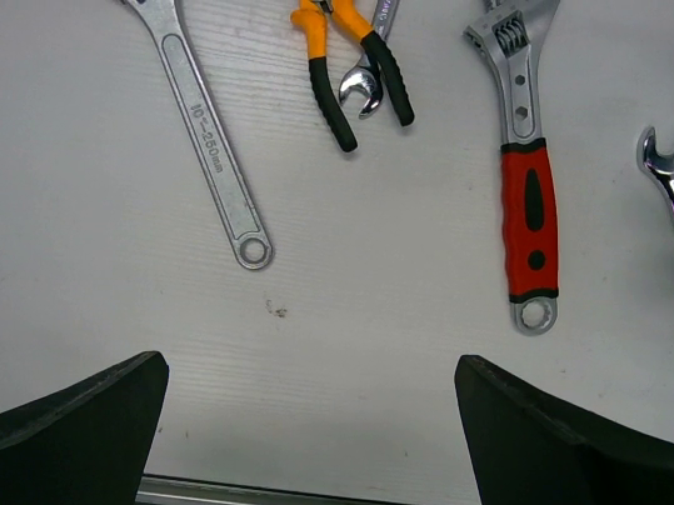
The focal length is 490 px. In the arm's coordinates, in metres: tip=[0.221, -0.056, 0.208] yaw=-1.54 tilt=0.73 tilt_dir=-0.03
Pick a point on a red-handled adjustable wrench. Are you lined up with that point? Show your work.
Red-handled adjustable wrench: at (509, 36)
Where the gripper would land if lowered vertically: (306, 287)
Error right in the image ≈ 0.128 m
Error up in the image ≈ 0.162 m
Image right, in the arm's axes = (cos(yaw), sin(yaw)) = (cos(-1.54), sin(-1.54)) = (0.031, -1.000)
Image up, in the arm's axes = (-sin(yaw), cos(yaw)) = (1.000, 0.031)
Move = error right · image right + error up · image up = 0.128 · (0.031, -1.000) + 0.162 · (1.000, 0.031) = (0.166, -0.123) m
Target = tip + move = (0.221, -0.056) + (0.166, -0.123) = (0.387, -0.179) m
Distance to move = √(0.166² + (-0.123)²) = 0.207 m
Lined up (within 0.02 m)? 0.207 ≥ 0.02, so no
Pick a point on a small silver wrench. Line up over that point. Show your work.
Small silver wrench: at (362, 80)
Where the gripper would land if lowered vertically: (306, 287)
Error right in the image ≈ 0.036 m
Error up in the image ≈ 0.137 m
Image right, in the arm's axes = (cos(yaw), sin(yaw)) = (cos(-1.54), sin(-1.54)) = (0.031, -1.000)
Image up, in the arm's axes = (-sin(yaw), cos(yaw)) = (1.000, 0.031)
Move = error right · image right + error up · image up = 0.036 · (0.031, -1.000) + 0.137 · (1.000, 0.031) = (0.138, -0.032) m
Target = tip + move = (0.221, -0.056) + (0.138, -0.032) = (0.359, -0.088) m
Distance to move = √(0.138² + (-0.032)²) = 0.142 m
Lined up before the move (within 0.02 m)? 0.142 ≥ 0.02, so no
